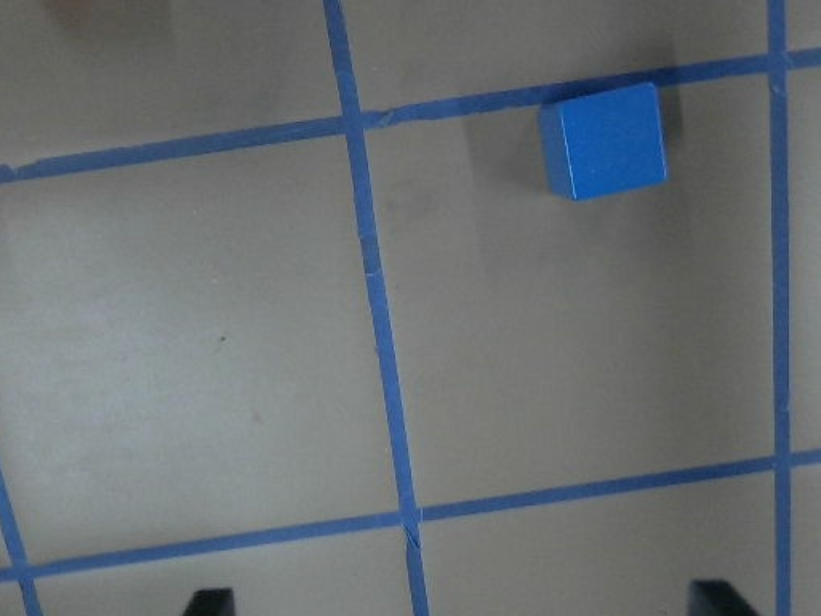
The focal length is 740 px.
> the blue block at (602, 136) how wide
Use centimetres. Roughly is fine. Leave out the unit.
6
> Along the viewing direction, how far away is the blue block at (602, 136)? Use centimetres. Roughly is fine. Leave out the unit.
37
